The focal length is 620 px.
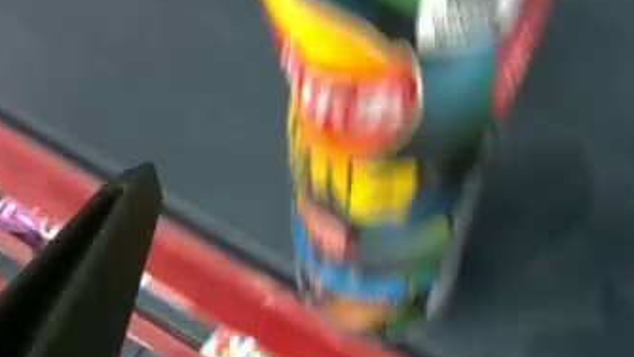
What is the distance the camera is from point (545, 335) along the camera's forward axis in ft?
0.804

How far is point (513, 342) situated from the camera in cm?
24.4

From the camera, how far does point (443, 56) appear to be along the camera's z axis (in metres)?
0.084

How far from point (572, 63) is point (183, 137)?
7.92 inches

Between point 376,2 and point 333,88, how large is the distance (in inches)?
0.87

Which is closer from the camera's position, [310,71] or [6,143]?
[310,71]

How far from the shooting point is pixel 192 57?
0.337m

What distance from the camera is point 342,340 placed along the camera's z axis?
0.827ft

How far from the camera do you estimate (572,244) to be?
26.6 centimetres

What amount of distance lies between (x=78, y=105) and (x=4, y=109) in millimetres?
37

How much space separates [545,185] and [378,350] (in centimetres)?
11.0

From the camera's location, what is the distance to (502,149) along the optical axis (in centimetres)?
29.3

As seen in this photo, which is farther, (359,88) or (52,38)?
(52,38)

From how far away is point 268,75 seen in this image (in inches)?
12.98

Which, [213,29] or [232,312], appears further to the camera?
[213,29]

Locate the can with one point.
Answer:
(399, 150)

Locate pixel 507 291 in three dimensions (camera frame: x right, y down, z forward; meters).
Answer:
(0.081, 0.048, 0.255)

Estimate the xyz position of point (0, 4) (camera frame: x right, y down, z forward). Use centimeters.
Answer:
(-17.4, -9.6, 36.2)
